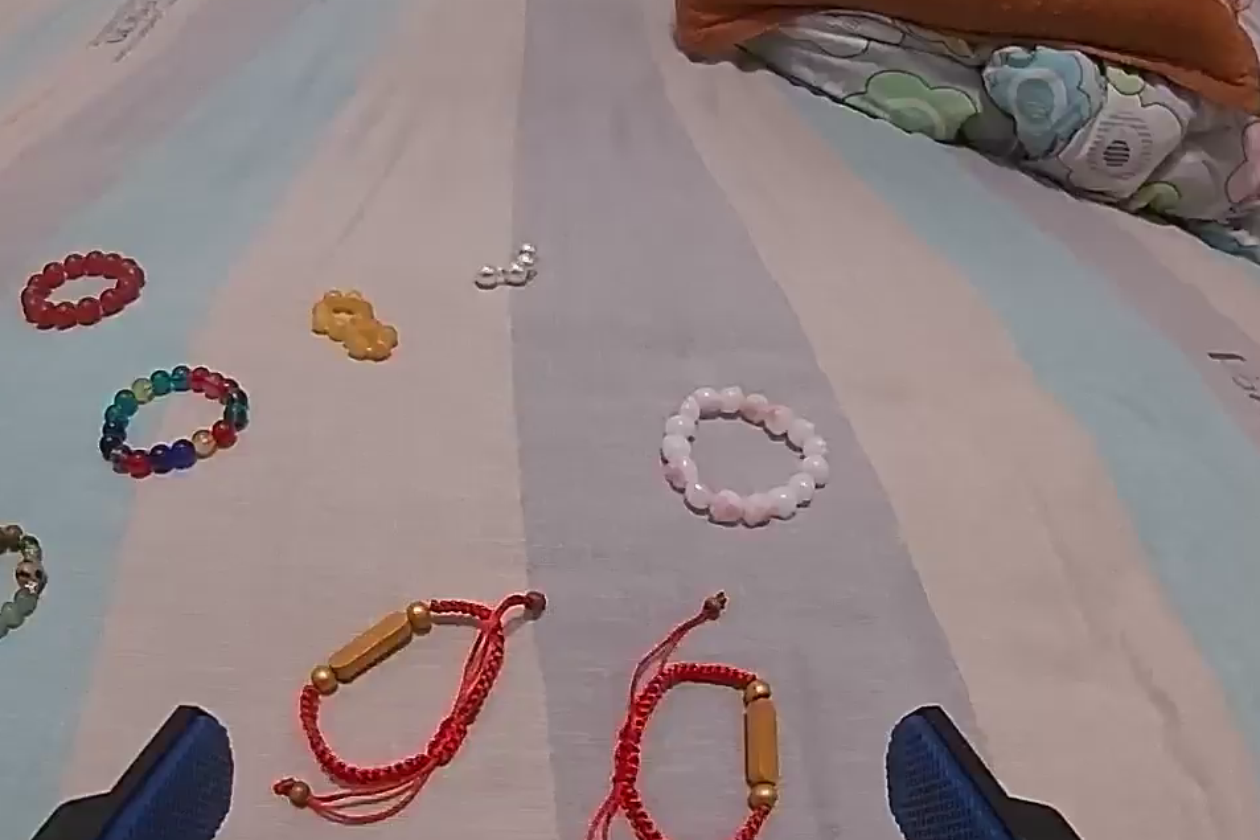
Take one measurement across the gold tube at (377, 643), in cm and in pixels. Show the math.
Real size ≈ 2.9 cm
Edge pixels: (335, 674), (409, 621)
Size in pixels = √((409 - 335)² + (674 - 621)²) = 91 px
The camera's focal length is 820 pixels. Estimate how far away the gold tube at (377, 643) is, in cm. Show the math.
Depth = focal length × real size / size in pixels = 820 × 2.9 / 91 = 26.1 cm
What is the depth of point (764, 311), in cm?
42.0
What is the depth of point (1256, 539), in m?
0.32
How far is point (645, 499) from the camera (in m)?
0.31
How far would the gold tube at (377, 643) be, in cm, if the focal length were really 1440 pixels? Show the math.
Depth = focal length × real size / size in pixels = 1440 × 2.9 / 91 = 45.9 cm
